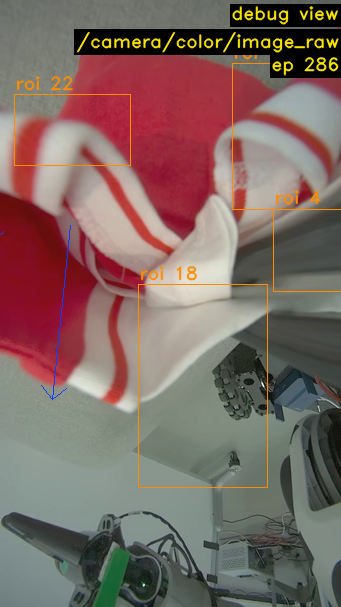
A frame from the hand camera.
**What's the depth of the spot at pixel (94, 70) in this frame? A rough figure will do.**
0.14 meters

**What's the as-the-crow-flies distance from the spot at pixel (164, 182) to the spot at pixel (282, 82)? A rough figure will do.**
0.09 meters

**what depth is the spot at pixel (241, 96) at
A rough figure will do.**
0.14 meters

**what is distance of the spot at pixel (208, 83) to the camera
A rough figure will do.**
0.14 meters

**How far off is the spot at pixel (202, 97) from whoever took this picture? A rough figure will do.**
0.14 meters

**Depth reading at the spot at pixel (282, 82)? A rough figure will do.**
0.14 meters

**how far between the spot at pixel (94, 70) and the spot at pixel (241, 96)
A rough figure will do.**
0.09 meters

